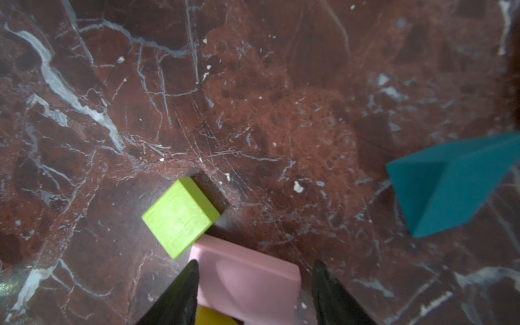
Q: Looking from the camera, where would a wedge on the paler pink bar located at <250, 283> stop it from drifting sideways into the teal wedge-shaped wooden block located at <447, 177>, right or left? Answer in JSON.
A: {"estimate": "right"}
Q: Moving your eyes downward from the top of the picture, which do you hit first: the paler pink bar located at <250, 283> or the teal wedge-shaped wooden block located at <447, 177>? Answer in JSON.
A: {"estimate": "the teal wedge-shaped wooden block"}
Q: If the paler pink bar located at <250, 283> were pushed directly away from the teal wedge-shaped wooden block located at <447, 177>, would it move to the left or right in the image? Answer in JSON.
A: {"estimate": "left"}
